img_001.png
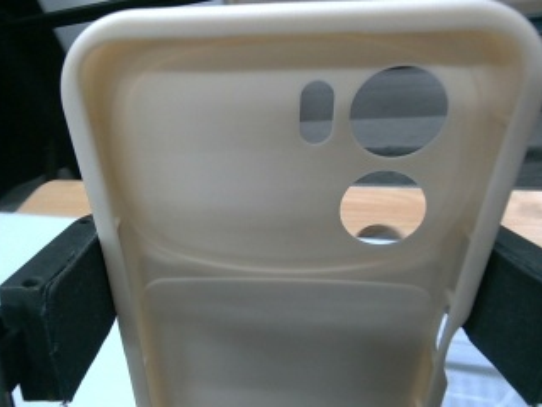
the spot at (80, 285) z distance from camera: 6.6 centimetres
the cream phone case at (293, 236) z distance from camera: 7.5 centimetres
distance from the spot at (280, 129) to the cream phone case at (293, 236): 2.2 centimetres
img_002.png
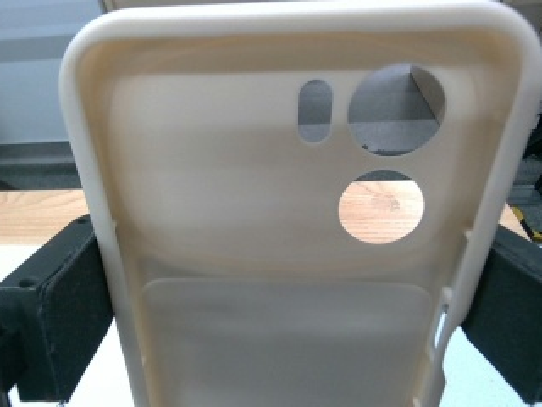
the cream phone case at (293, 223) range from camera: 7.5 centimetres
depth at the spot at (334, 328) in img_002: 8.6 centimetres
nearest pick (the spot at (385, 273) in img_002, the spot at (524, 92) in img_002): the spot at (524, 92) in img_002
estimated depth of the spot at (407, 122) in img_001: 155.9 centimetres
